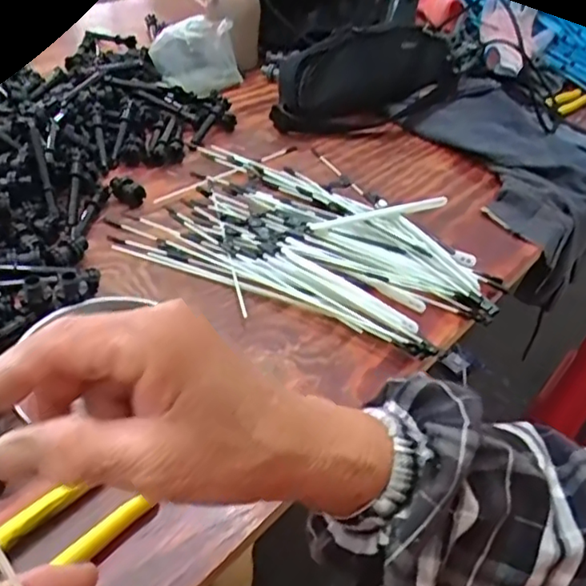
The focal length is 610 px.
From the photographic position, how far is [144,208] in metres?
0.61

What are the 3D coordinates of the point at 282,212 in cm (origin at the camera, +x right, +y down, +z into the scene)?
(-1.0, -8.1, 61.1)

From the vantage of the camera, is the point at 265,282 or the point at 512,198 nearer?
the point at 265,282

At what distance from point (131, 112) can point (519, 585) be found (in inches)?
24.11

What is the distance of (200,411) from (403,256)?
0.39 metres

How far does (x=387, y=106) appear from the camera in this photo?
2.694 feet

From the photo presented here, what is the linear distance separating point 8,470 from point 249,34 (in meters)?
0.81

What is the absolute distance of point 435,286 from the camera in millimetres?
550

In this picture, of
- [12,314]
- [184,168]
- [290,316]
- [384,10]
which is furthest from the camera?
[384,10]

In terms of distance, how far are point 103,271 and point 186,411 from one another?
0.34 m

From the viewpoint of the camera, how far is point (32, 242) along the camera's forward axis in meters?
0.52

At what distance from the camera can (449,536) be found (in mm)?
247

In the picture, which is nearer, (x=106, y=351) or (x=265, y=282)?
(x=106, y=351)

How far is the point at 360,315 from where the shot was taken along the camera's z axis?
50.2 centimetres

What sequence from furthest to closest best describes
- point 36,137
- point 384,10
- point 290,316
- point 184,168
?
point 384,10, point 184,168, point 36,137, point 290,316

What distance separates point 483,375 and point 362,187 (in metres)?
1.05

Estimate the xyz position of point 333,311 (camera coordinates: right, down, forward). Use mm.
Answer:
(34, 16, 510)

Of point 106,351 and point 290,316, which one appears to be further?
point 290,316

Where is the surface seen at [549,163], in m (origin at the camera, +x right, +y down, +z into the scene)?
(0.310, -0.156, 0.730)

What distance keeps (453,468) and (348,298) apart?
0.906 ft

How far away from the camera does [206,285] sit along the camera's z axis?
0.53m

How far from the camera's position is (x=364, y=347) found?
0.49m

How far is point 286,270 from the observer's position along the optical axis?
1.741 ft
